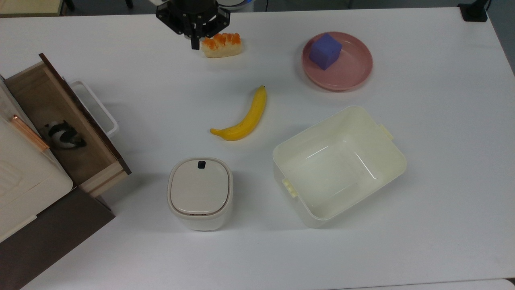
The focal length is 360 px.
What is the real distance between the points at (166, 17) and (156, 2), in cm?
12.8
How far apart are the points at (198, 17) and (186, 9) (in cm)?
4.4
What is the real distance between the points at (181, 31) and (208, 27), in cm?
4.9
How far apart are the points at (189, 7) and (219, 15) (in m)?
0.073
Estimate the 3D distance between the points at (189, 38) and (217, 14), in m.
0.087
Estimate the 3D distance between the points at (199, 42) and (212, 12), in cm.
9.1
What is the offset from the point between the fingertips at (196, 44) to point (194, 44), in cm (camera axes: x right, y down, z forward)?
-0.1, 0.3, -1.0
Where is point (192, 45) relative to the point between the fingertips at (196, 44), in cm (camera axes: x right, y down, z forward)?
-0.3, 0.5, -1.6
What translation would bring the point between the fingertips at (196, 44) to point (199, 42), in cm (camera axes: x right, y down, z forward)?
1.0, 0.0, -2.0
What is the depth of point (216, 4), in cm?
60.3
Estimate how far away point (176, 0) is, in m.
0.546
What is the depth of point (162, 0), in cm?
49.3
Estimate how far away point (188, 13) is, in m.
0.564
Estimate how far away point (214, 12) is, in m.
0.599
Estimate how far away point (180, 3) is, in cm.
54.9
